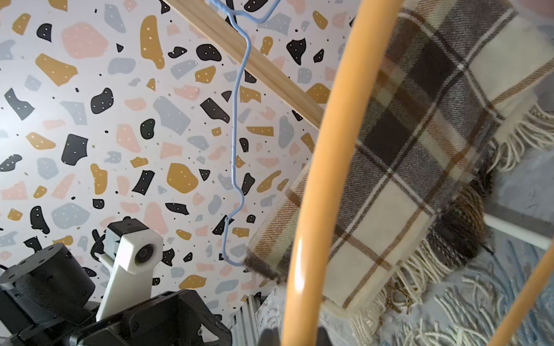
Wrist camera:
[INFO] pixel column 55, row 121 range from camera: 52.6 cm
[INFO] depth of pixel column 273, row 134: 61.2 cm
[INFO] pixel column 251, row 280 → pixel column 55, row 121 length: 51.5 cm
